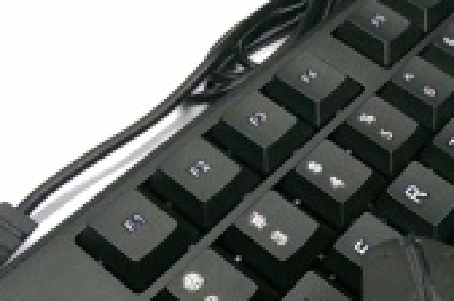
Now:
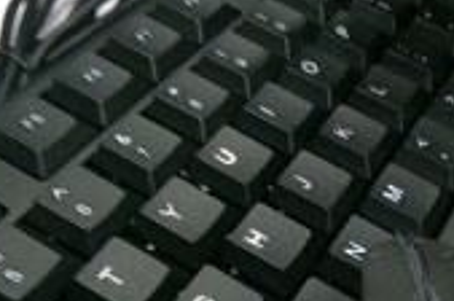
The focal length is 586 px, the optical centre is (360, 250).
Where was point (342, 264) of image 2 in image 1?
out of view
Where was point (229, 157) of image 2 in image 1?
out of view
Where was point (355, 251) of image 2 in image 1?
out of view
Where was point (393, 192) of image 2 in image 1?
out of view
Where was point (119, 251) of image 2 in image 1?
out of view
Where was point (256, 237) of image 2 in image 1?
out of view
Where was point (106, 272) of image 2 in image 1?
out of view
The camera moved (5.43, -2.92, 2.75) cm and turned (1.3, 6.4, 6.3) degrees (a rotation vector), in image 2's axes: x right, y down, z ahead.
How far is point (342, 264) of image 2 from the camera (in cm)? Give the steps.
Same point in image 1: out of view, so can't triangulate
Depth by eye ≈ 12.6 cm
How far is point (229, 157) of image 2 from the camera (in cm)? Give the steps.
Same point in image 1: out of view, so can't triangulate
Depth by eye ≈ 13.5 cm
